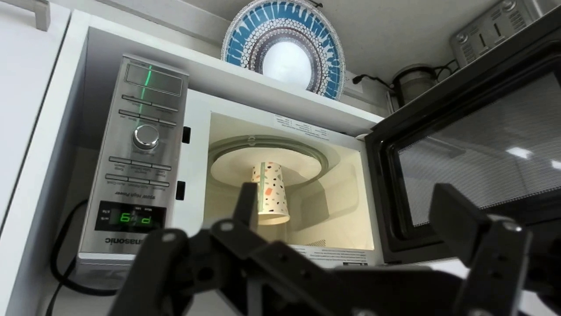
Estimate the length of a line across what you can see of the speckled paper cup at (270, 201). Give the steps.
Actual size ≈ 12.9 cm
Endpoints: (265, 161), (274, 225)
Size in pixels = √((274 − 265)² + (225 − 161)²) = 65 px
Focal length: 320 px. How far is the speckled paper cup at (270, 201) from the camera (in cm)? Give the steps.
Depth = focal length × actual size / size in pixels = 320 × 12.9 / 65 = 63.5 cm
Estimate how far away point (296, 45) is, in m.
0.98
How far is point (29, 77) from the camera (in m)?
0.34
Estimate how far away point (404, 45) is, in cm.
115.0
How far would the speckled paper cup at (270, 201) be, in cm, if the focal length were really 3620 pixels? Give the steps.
Depth = focal length × actual size / size in pixels = 3620 × 12.9 / 65 = 718.4 cm
